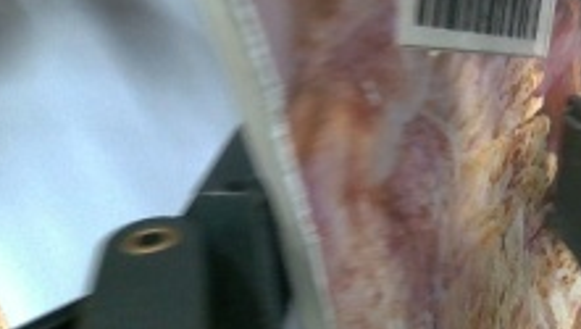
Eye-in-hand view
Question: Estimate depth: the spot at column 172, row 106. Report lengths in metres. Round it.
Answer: 0.13 metres

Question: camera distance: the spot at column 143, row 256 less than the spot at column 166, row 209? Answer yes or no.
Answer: yes

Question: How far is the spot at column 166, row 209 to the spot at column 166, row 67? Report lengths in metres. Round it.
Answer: 0.04 metres

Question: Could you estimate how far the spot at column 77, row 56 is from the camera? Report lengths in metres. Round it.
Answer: 0.14 metres

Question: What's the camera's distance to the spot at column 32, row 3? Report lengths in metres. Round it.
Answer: 0.15 metres

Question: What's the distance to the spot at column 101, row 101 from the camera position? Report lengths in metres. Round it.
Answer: 0.13 metres

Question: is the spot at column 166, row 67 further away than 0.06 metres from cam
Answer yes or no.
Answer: yes

